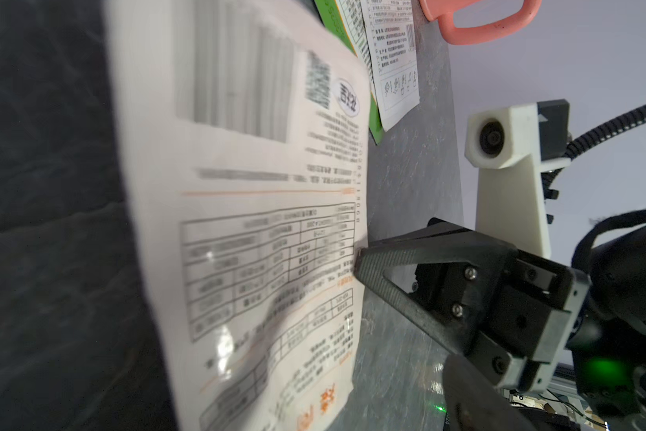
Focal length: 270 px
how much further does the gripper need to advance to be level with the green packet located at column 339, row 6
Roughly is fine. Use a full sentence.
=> The remaining forward travel before the fingers are even with the green packet located at column 339, row 6 is 11cm.
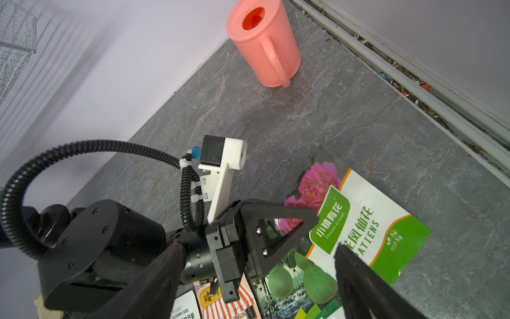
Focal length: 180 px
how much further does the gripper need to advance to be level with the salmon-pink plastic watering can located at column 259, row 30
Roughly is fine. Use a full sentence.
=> The remaining forward travel before the fingers are even with the salmon-pink plastic watering can located at column 259, row 30 is 24cm.
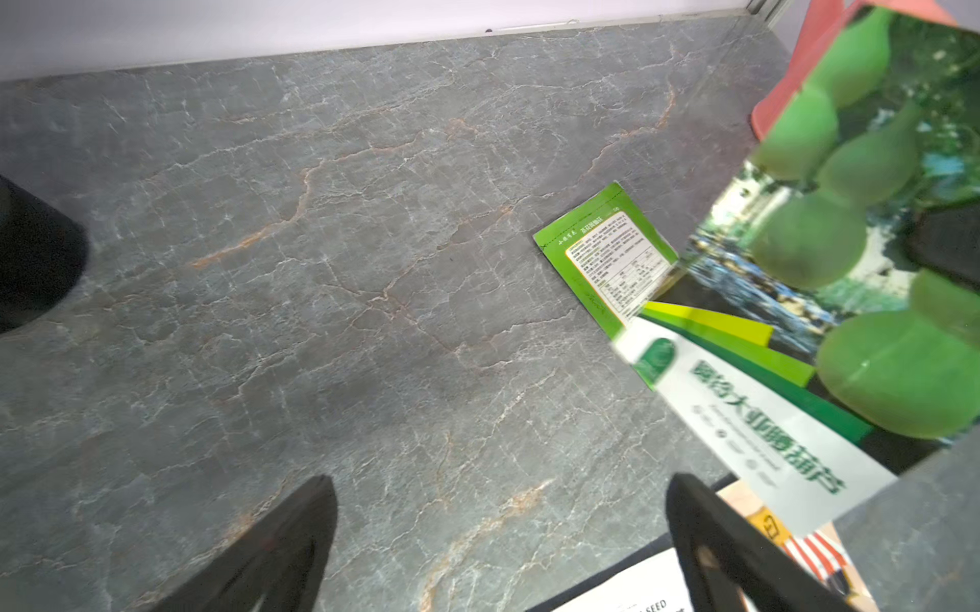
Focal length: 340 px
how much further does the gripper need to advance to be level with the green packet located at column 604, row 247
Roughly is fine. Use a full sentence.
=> The remaining forward travel before the fingers are even with the green packet located at column 604, row 247 is 22cm.
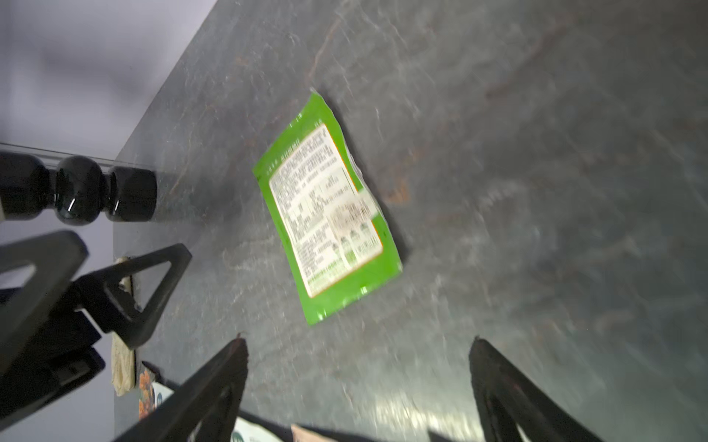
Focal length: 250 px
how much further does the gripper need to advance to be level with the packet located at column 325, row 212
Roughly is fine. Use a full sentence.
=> The remaining forward travel before the fingers are even with the packet located at column 325, row 212 is 11cm.
